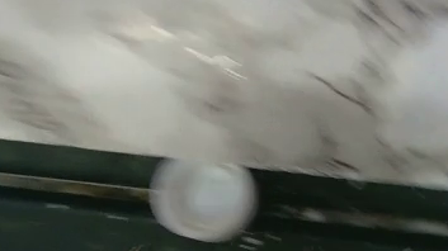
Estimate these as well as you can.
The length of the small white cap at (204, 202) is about 0.037 metres.
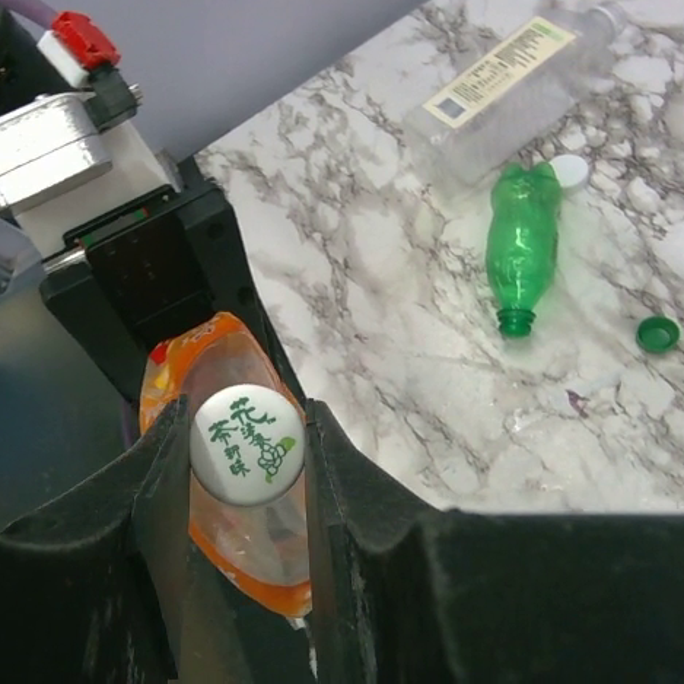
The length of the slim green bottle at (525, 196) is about 0.154 metres.
